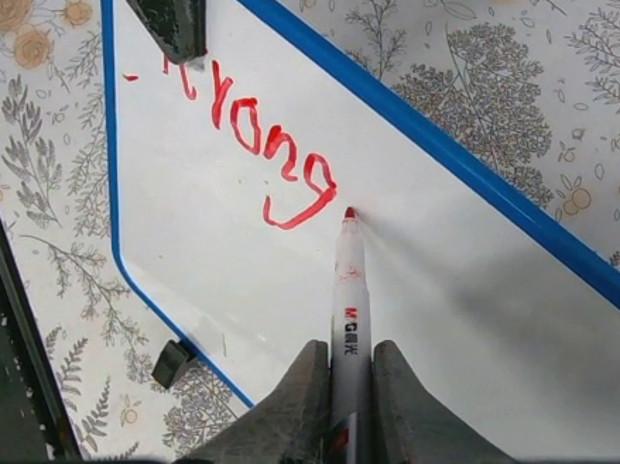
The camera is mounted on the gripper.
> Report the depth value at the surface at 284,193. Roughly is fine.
9 inches
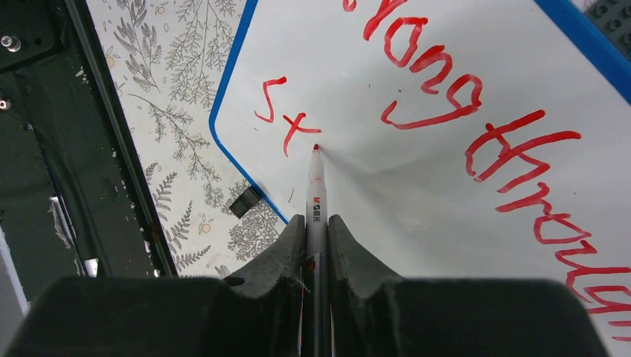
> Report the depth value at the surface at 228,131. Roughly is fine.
9 inches
